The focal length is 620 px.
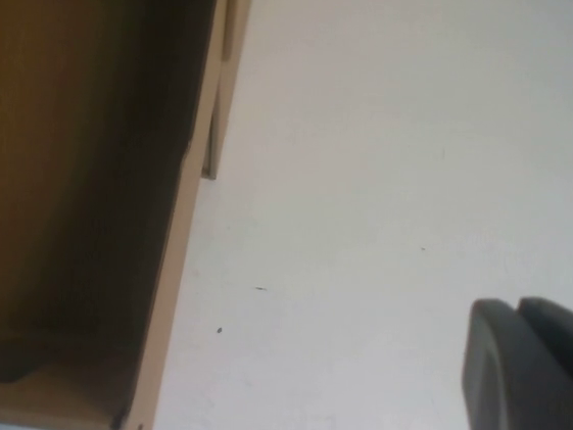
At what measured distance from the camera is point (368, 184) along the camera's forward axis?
551mm

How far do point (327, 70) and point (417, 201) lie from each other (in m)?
0.16

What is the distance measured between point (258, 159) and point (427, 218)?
15.7 cm

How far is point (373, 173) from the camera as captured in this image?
0.56 metres

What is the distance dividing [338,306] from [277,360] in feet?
0.22

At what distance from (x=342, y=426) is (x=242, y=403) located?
0.07m

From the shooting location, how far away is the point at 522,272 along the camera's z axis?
0.52 meters

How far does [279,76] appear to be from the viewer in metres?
0.60

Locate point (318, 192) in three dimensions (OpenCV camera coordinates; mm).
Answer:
(28, -20, 541)

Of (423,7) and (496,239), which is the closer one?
(496,239)

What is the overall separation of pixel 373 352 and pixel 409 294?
0.196 feet

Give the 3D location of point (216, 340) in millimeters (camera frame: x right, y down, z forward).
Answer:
(-53, 95, 463)

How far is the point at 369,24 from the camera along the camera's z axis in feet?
2.14

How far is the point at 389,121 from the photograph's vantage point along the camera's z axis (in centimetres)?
59.0

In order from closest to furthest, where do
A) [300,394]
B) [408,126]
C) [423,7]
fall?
[300,394] < [408,126] < [423,7]

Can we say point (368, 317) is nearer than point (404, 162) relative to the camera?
Yes

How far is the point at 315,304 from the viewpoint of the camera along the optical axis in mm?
487

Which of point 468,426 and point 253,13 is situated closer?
point 468,426

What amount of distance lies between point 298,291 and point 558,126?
1.043 ft

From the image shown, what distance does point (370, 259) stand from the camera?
0.51 metres

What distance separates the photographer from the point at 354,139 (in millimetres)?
575

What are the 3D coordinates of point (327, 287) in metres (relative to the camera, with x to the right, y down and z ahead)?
(0.033, 0.059, 0.496)

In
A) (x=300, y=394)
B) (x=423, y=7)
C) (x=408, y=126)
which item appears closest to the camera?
(x=300, y=394)
